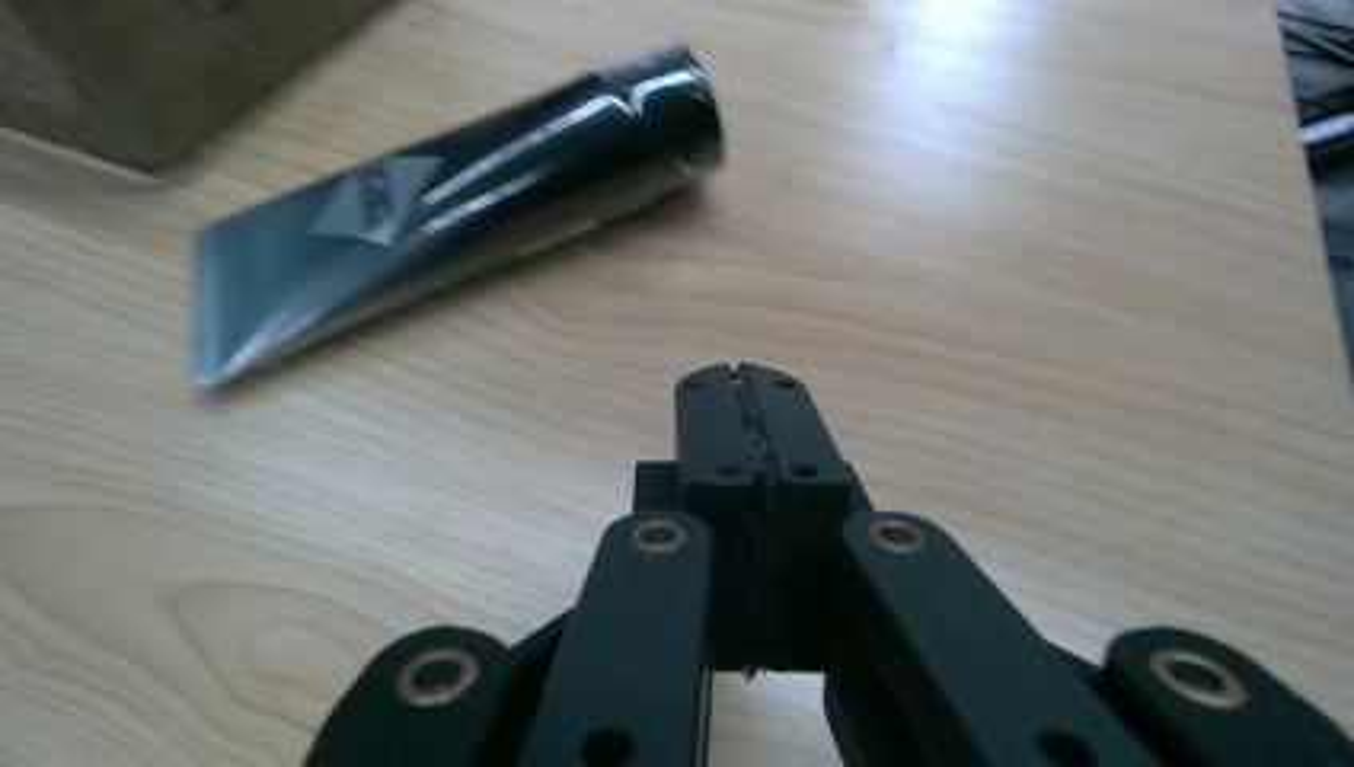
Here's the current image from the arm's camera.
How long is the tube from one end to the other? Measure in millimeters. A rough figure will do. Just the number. 141
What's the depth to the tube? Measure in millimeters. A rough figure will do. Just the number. 174
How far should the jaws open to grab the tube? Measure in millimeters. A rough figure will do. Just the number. 38
